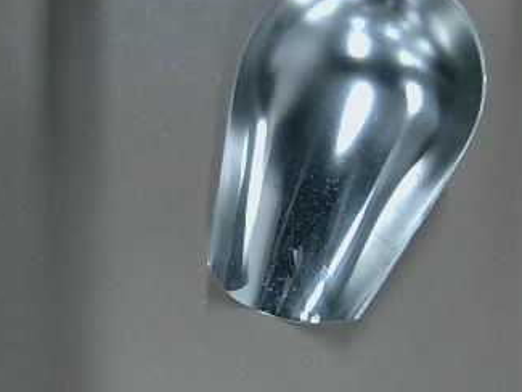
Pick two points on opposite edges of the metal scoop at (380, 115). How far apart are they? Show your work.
True size ≈ 9.9 cm
Edge pixels: (237, 75), (468, 141)
Size in pixels = √((468 - 237)² + (141 - 75)²) = 240 px
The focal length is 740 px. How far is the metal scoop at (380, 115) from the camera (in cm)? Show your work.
Distance = focal length × true size / size in pixels = 740 × 9.9 / 240 = 30.5 cm
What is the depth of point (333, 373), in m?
0.34
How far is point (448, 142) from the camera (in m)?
0.31
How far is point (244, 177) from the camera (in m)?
0.32
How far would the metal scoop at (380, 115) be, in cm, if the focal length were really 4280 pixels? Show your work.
Distance = focal length × true size / size in pixels = 4280 × 9.9 / 240 = 176.6 cm
